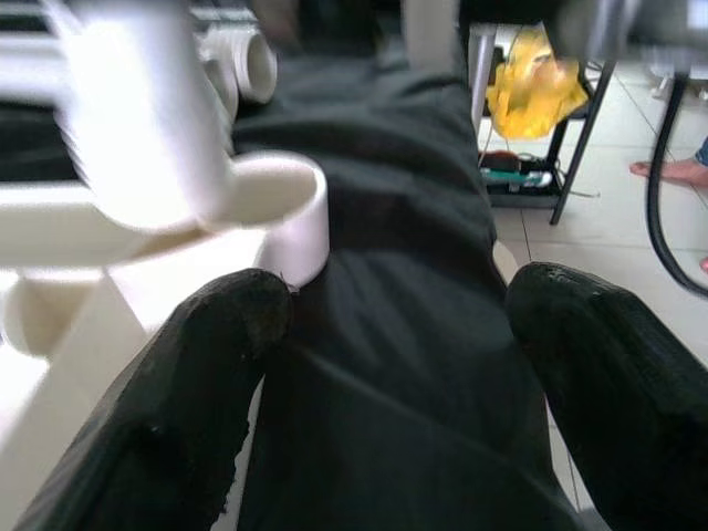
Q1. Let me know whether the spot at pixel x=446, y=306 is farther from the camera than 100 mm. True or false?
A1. true

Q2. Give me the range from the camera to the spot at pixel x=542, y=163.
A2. 107.5 cm

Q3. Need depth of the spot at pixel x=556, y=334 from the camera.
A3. 7.9 cm

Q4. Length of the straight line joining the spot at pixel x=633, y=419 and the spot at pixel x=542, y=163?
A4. 112.1 cm

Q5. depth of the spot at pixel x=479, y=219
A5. 23.5 cm

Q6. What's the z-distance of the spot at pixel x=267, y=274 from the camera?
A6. 10.2 cm

